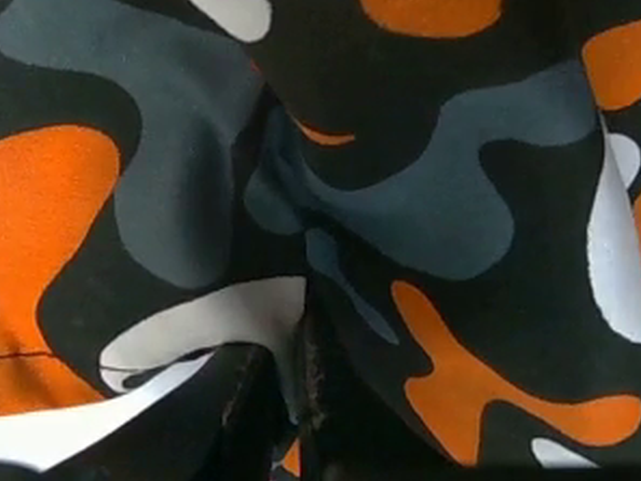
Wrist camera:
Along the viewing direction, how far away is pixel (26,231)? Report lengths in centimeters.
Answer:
Pixel (26,231) sits about 13.6 cm away.
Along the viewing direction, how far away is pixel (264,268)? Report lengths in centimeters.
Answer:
Pixel (264,268) sits about 14.3 cm away.
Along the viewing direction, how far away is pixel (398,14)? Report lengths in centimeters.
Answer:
Pixel (398,14) sits about 11.7 cm away.
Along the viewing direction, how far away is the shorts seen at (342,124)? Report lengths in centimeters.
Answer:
The shorts seen at (342,124) sits about 12.7 cm away.
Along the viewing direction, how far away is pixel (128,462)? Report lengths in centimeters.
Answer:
Pixel (128,462) sits about 7.9 cm away.
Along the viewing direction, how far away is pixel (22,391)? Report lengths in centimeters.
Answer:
Pixel (22,391) sits about 15.1 cm away.
